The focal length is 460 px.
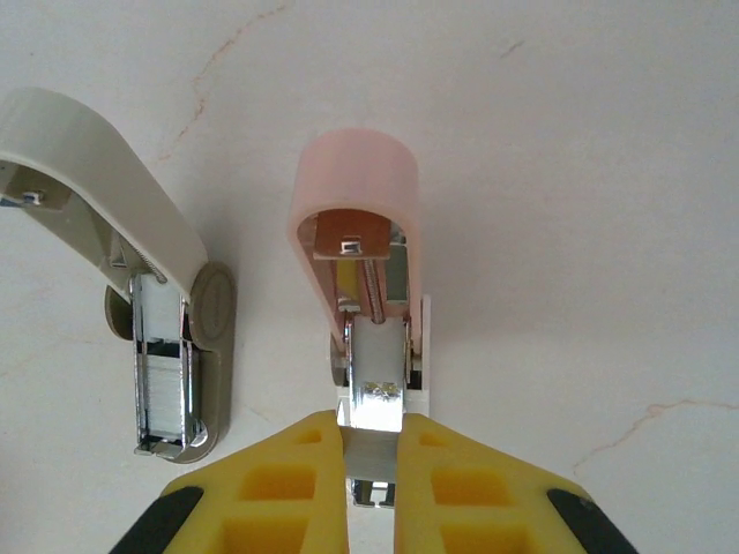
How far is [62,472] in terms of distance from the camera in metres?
0.158

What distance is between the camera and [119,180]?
8.8 cm

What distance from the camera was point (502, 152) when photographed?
0.130m

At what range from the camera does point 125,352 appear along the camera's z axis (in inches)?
5.95

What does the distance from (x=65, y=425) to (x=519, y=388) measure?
153 millimetres

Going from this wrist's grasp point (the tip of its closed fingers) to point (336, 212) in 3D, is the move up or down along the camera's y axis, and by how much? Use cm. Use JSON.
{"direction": "up", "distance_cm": 4.4}

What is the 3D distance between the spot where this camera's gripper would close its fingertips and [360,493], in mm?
29

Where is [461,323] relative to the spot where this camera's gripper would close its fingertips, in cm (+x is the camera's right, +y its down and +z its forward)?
(2.7, -2.0, 4.2)

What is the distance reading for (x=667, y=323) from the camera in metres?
0.128

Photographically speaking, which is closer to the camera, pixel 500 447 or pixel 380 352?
pixel 380 352

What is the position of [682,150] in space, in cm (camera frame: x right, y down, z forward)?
(8.7, -3.5, 12.4)

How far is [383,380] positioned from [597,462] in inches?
2.82

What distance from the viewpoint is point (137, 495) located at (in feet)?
0.509

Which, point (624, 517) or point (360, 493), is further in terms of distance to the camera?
point (624, 517)

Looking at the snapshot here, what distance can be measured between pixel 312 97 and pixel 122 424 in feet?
0.410

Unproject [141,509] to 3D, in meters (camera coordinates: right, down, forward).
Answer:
(-0.078, 0.081, 0.156)

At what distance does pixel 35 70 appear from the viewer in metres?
0.147

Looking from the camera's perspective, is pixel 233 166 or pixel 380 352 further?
pixel 233 166

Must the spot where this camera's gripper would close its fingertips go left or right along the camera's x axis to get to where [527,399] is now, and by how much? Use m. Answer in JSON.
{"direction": "right", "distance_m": 0.046}

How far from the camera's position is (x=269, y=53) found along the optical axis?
0.137 meters

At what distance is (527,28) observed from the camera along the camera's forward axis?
127 millimetres

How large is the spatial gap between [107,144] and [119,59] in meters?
0.080

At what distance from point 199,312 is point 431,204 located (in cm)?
7.2

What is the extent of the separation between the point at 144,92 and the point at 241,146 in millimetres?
37

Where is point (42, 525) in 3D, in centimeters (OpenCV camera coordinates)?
(-11.7, 8.9, 16.1)
